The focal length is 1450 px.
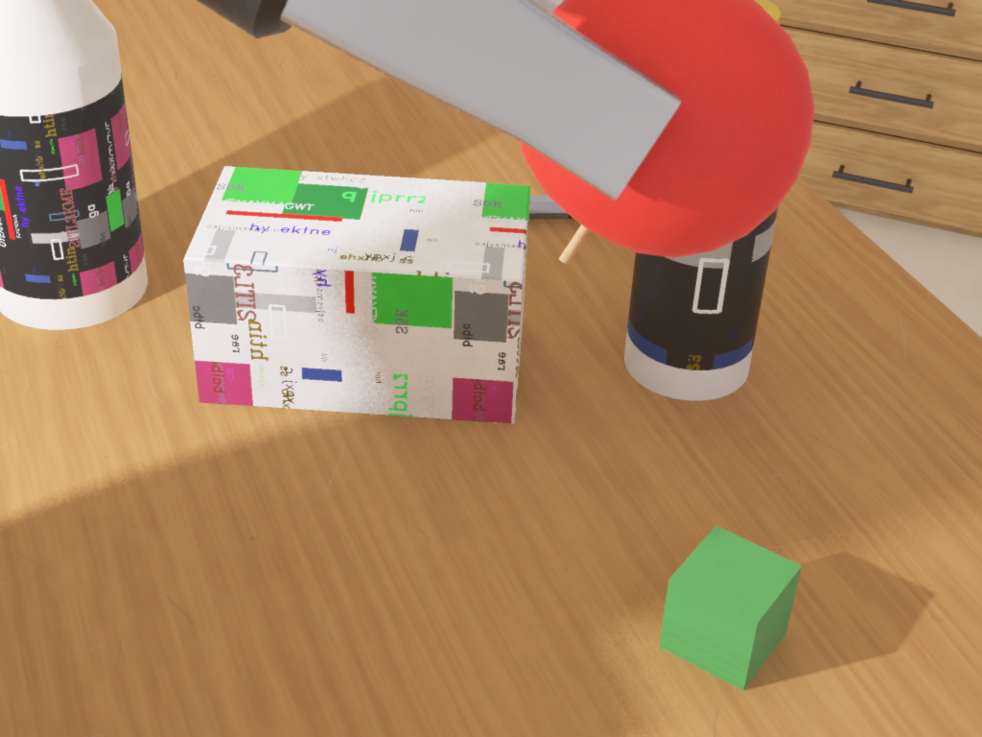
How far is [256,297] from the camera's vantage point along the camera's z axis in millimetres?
530

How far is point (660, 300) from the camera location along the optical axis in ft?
1.816

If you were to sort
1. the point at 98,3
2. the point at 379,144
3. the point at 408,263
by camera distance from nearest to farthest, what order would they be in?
the point at 408,263 → the point at 379,144 → the point at 98,3

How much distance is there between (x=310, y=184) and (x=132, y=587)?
0.575 feet

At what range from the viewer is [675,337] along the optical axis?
55.8 centimetres

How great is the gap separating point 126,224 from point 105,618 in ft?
0.614

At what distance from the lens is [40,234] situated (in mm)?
570

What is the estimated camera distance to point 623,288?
2.091 ft

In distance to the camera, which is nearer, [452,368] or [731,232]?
[731,232]

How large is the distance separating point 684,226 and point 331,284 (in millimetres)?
241

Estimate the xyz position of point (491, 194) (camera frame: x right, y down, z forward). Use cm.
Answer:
(0.0, -6.8, 56.6)

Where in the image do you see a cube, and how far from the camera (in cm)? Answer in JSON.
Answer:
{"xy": [729, 606], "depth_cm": 44.2}

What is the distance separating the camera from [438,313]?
529 mm

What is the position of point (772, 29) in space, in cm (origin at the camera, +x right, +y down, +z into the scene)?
(5.9, -7.1, 30.3)

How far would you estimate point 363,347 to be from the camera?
1.773 feet

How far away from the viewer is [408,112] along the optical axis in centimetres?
76.6

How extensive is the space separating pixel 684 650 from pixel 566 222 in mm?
272

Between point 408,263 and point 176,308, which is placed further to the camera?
point 176,308
